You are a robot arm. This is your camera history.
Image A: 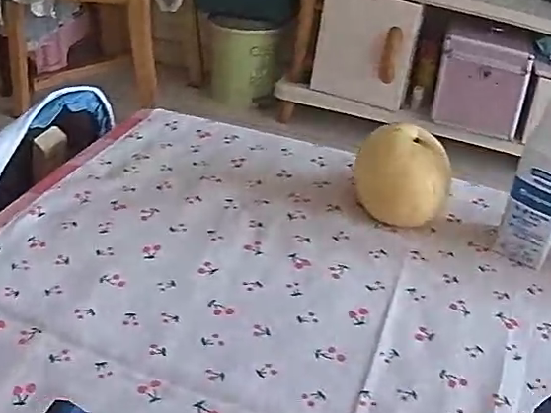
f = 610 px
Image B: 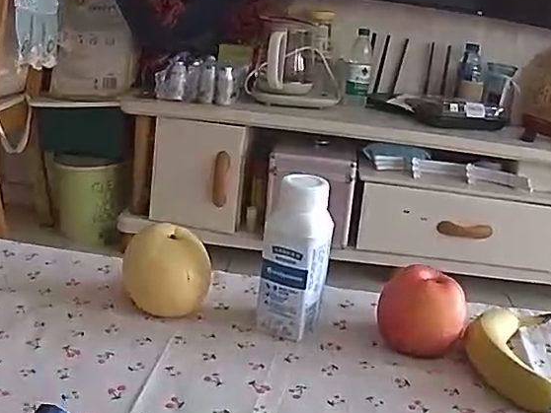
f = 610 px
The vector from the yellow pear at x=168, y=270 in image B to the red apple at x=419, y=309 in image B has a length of 21.3 cm.
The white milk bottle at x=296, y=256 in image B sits 48.9 cm from the camera.
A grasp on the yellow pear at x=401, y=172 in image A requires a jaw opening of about 7.7 cm.
